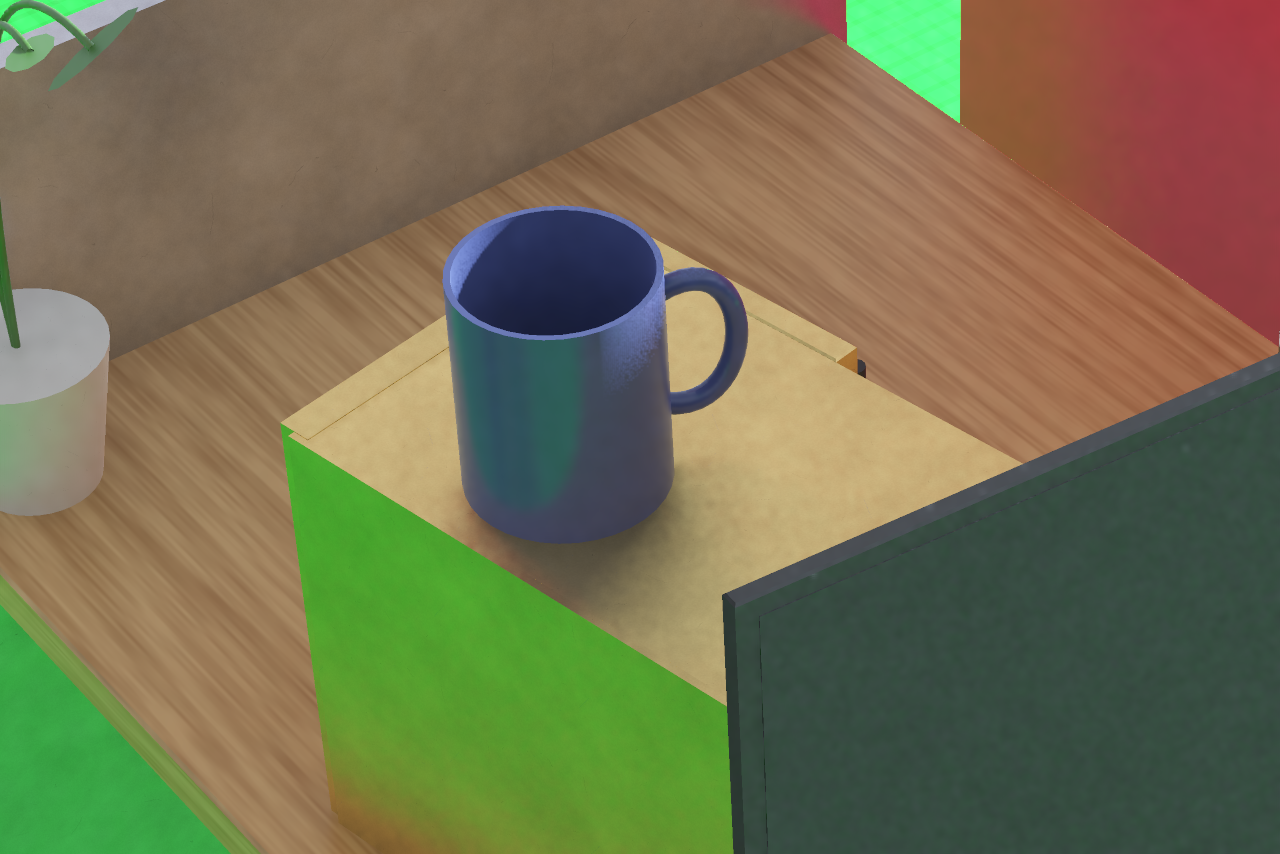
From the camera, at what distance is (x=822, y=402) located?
5.801 feet

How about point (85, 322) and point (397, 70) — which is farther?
point (397, 70)

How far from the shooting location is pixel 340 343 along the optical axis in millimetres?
2203

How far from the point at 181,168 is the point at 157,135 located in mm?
29

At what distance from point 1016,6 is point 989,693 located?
1091 mm

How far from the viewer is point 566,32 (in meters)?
2.28

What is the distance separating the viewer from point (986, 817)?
1.46 metres

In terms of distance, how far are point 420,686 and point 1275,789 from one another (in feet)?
1.38

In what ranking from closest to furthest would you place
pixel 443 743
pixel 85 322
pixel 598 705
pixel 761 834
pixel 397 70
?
1. pixel 761 834
2. pixel 598 705
3. pixel 443 743
4. pixel 85 322
5. pixel 397 70

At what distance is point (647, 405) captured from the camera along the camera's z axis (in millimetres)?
1680

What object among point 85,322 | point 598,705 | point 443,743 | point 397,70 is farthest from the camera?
point 397,70

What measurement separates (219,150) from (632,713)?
0.60 meters

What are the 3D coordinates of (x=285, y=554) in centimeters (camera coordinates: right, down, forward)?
(-18.1, 6.5, 207.0)

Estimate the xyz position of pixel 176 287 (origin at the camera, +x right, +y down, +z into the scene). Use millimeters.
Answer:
(-252, -76, 2202)

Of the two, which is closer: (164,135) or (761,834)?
(761,834)

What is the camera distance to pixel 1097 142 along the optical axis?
243.8 cm

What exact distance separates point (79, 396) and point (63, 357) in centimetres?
2.4

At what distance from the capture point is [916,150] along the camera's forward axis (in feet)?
7.60

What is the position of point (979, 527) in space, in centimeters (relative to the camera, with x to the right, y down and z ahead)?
(11.5, 3.4, 136.9)

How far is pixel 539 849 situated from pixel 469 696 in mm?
79

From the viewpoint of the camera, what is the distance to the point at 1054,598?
141.1 centimetres

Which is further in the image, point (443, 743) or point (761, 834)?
point (443, 743)

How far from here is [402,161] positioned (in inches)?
88.81
